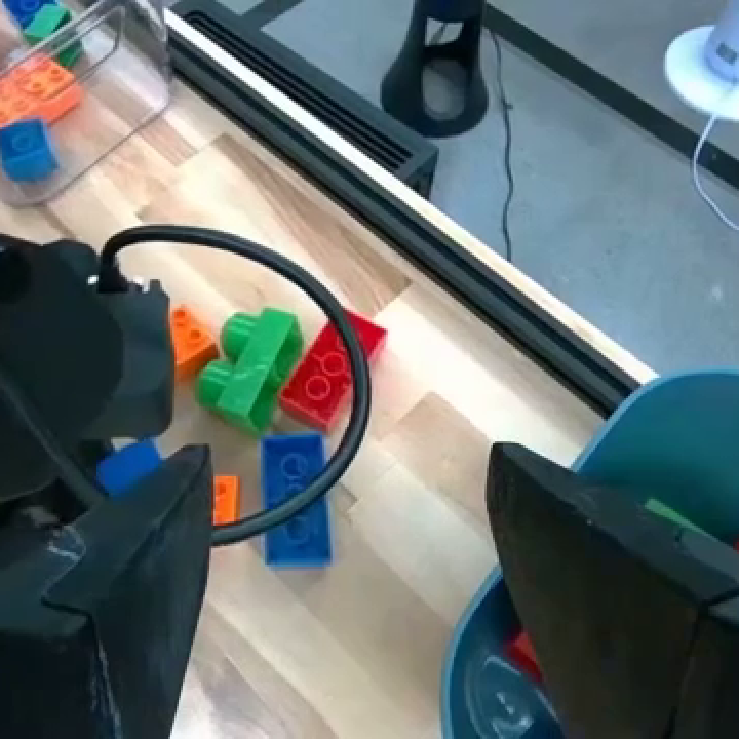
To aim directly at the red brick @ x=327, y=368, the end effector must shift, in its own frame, down.
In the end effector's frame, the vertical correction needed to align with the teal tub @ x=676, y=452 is 0.08 meters down.
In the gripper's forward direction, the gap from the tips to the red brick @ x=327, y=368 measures 0.24 meters.
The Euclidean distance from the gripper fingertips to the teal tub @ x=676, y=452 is 0.23 meters.
